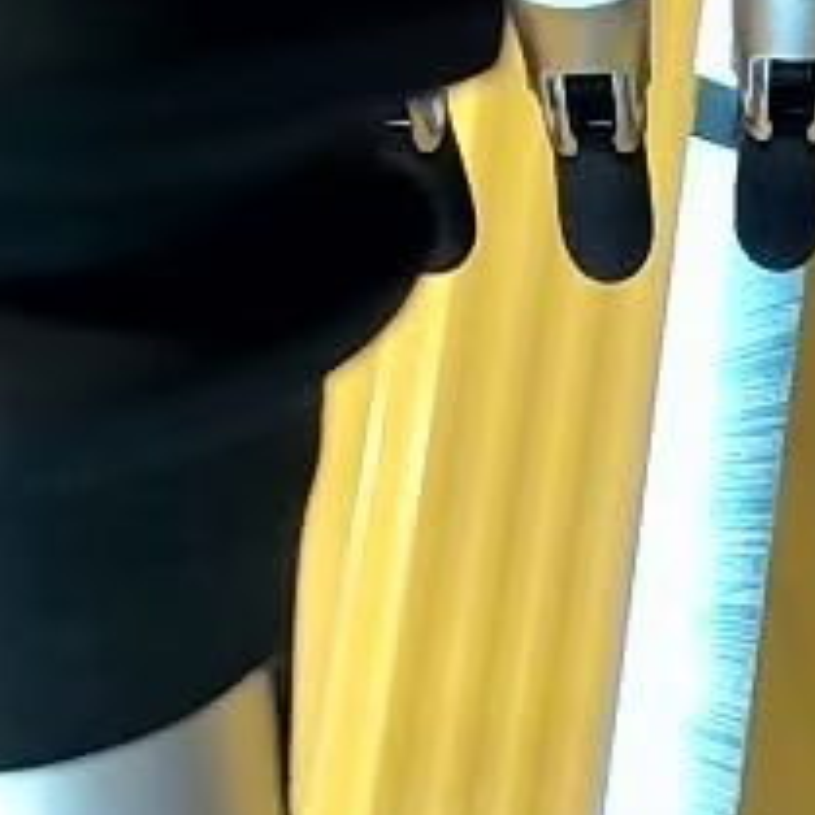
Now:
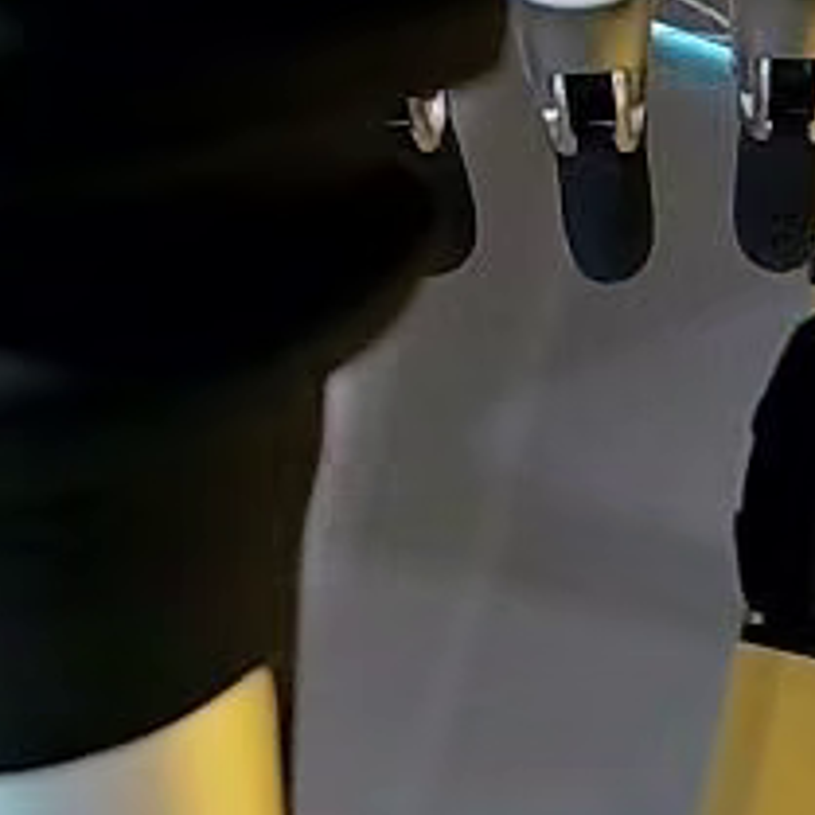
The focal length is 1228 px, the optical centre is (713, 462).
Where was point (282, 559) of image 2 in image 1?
on the gripper
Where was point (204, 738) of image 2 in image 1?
on the gripper
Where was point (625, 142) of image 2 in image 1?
on the gripper
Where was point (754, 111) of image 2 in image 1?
on the gripper
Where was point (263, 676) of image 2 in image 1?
on the gripper
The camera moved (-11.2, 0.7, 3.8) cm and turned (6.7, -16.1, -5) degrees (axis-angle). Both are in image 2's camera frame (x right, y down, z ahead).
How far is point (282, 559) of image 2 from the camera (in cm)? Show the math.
Same point in image 1: it moves with the camera, so can't triangulate
Depth by eye: about 7.7 cm
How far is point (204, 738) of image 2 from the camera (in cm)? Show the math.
Same point in image 1: it moves with the camera, so can't triangulate
Depth by eye: about 7.5 cm
